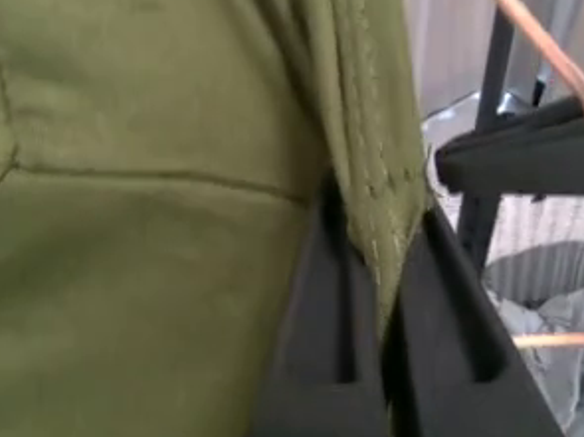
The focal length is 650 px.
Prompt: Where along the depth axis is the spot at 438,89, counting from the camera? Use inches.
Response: I'd say 76.8 inches.

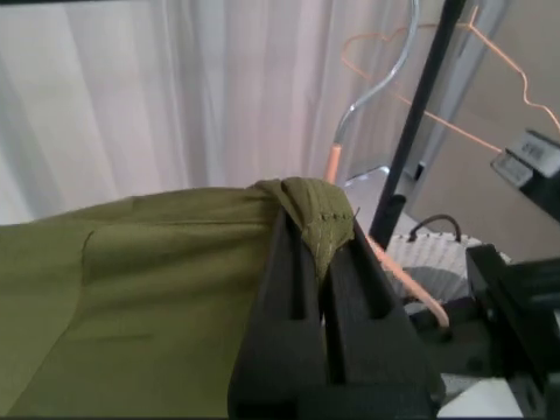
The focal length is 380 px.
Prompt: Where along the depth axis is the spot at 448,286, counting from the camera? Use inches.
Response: I'd say 46.3 inches.

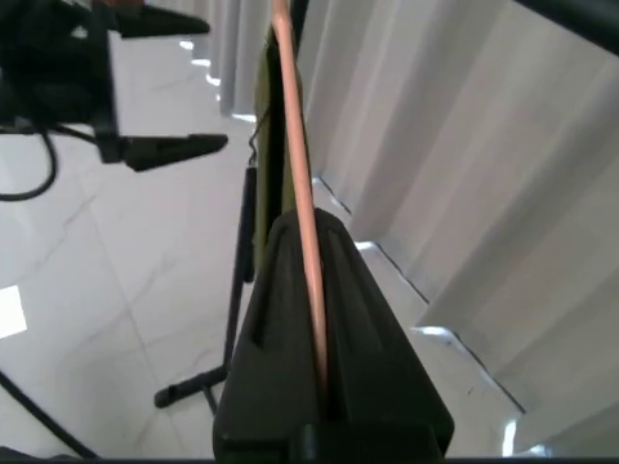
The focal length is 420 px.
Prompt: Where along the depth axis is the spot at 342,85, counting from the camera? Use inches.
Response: I'd say 60.4 inches.

